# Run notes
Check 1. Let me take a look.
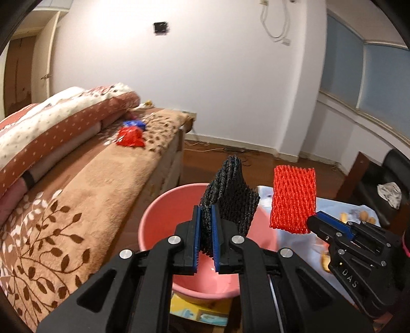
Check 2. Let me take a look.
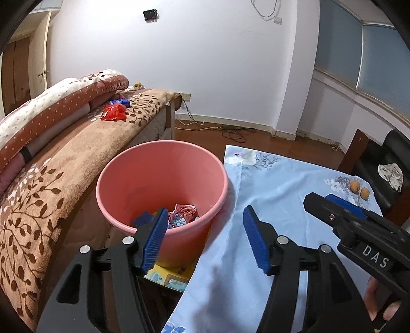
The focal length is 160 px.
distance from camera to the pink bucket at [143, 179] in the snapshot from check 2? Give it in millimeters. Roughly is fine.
359 millimeters.
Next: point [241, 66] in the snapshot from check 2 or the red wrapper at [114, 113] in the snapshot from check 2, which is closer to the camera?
The red wrapper at [114, 113] in the snapshot from check 2.
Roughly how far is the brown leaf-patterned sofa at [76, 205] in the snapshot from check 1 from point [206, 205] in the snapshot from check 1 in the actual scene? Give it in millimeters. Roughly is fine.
282 millimeters.
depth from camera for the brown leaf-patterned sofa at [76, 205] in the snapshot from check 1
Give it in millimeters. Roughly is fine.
232 millimeters.
